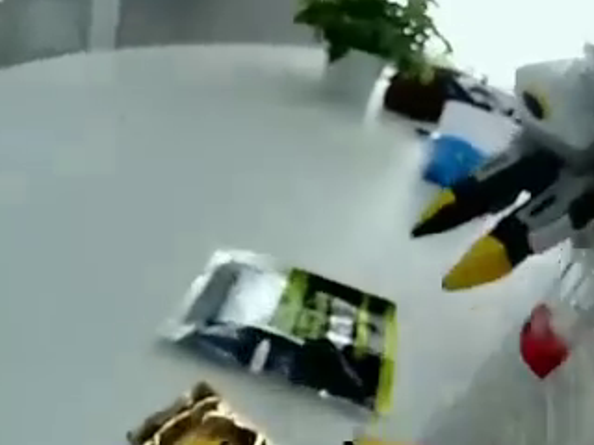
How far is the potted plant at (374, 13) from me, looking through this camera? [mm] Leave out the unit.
805
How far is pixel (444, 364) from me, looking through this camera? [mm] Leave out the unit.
284
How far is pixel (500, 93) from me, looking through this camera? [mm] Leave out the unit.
1358
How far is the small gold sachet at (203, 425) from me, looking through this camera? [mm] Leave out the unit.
194
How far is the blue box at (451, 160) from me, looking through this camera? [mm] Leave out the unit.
583
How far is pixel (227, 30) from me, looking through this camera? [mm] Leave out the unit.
2536
